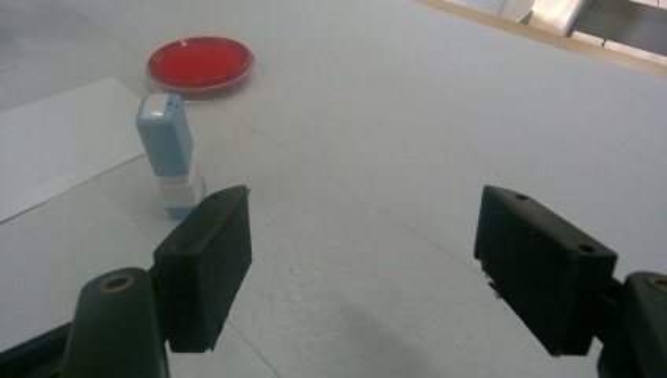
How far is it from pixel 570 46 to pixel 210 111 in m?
0.405

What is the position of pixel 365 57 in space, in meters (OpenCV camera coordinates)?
(0.029, -0.118, 0.307)

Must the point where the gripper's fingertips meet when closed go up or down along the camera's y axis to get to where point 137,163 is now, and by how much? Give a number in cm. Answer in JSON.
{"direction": "up", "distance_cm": 2.2}

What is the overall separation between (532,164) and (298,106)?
0.163 metres

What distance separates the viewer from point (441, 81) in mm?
284

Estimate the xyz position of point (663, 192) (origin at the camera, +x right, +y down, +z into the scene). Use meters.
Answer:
(0.202, 0.003, 0.208)

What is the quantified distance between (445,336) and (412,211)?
0.218 feet

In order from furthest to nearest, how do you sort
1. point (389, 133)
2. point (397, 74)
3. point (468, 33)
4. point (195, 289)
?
point (468, 33)
point (397, 74)
point (389, 133)
point (195, 289)

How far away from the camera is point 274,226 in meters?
0.175

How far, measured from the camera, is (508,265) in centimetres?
8.5

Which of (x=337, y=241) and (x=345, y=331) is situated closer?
(x=345, y=331)

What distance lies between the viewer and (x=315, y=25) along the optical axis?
0.351 metres

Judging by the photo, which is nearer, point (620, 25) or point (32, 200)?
point (32, 200)

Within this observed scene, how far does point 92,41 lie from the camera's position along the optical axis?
306 millimetres

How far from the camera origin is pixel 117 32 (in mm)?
321

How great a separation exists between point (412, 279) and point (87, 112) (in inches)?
9.39

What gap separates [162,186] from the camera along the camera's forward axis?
15.6 centimetres

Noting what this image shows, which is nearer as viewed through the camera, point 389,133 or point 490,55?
point 389,133

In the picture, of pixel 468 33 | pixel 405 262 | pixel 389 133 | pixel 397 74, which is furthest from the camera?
pixel 468 33

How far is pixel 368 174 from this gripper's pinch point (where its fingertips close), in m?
0.094

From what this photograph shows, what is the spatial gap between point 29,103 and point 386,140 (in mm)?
250

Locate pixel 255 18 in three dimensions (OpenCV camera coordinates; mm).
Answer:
(-81, -179, 357)

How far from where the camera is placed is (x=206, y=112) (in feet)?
0.784

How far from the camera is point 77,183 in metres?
0.189

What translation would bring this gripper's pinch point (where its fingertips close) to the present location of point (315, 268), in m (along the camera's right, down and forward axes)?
(-0.017, 0.031, 0.047)

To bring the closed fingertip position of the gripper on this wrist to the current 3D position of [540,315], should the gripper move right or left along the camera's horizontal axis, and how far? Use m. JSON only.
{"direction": "right", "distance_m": 0.037}

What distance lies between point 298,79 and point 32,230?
0.194 meters
